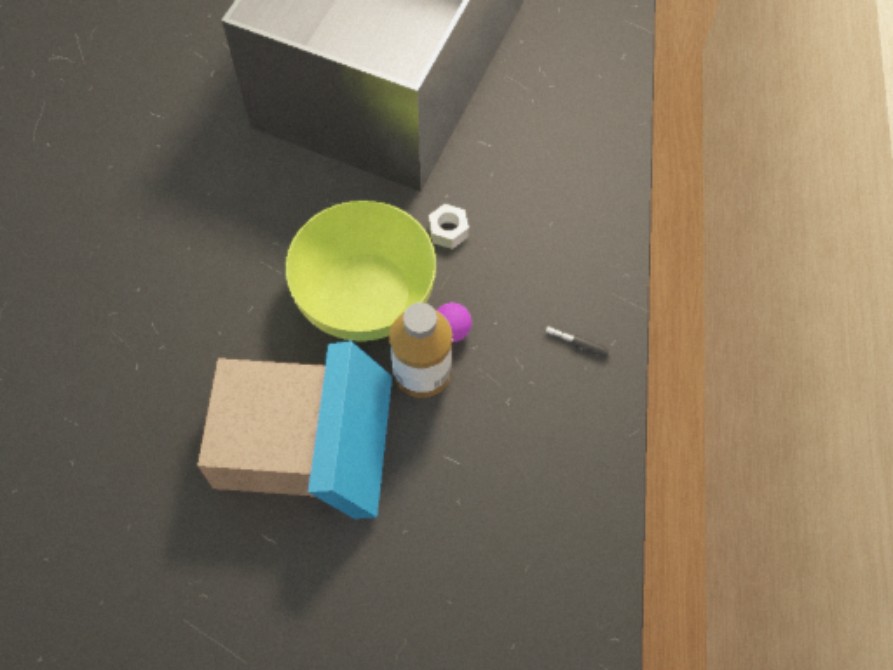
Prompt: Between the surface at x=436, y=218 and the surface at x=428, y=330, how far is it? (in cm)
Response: 20.6

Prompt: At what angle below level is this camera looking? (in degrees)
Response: 64

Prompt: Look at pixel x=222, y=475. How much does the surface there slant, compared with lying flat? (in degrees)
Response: 89

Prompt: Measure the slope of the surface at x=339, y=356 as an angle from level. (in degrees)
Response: 24

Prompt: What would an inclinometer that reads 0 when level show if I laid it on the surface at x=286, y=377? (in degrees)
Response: 0

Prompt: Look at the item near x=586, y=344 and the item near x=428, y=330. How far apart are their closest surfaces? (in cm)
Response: 10.3

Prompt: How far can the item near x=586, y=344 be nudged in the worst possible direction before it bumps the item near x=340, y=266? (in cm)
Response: 12.4

